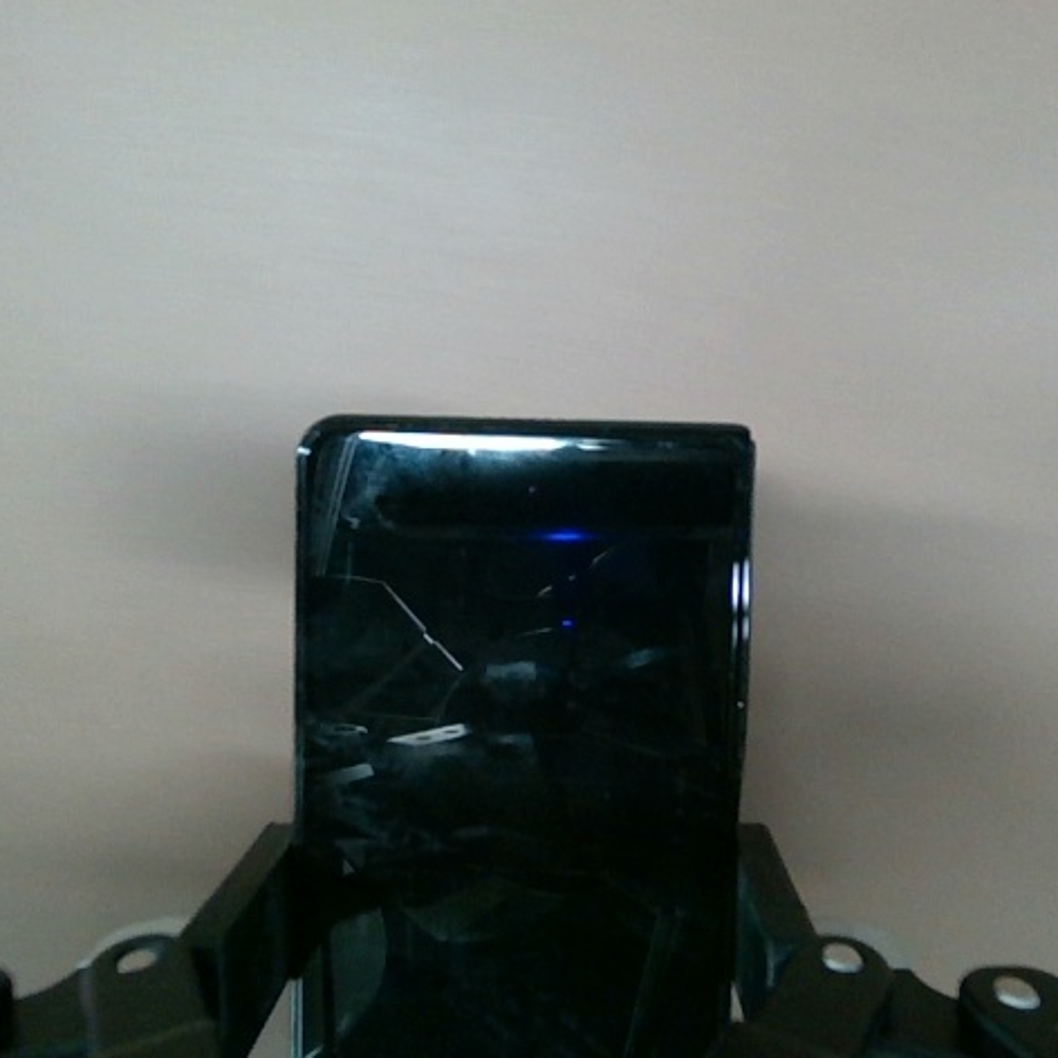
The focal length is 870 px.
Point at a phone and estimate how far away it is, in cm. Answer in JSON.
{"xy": [525, 588], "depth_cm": 13.1}
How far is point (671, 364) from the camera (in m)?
0.197
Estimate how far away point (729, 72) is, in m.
0.186
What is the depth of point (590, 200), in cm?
18.9
